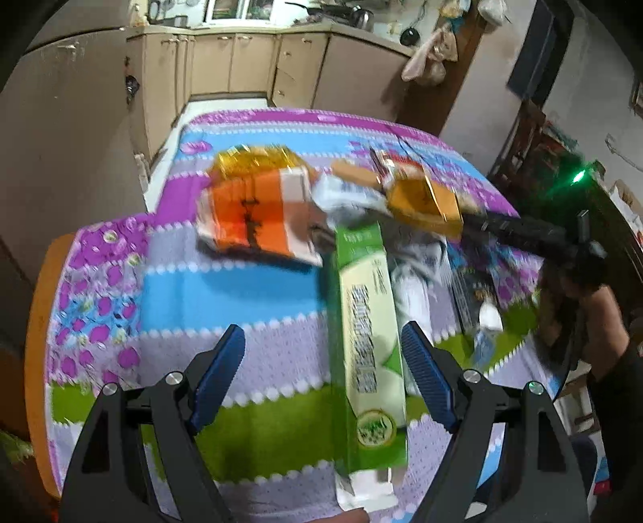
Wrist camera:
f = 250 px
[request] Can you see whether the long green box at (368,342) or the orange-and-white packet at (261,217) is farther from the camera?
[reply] The orange-and-white packet
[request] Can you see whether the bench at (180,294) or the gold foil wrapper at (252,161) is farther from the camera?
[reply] The gold foil wrapper
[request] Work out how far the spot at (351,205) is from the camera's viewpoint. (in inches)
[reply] 6.9 in
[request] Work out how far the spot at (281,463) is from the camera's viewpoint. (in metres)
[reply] 0.100 m
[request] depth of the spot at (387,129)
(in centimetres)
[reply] 44.7 cm
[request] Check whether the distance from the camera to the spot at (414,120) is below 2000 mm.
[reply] Yep
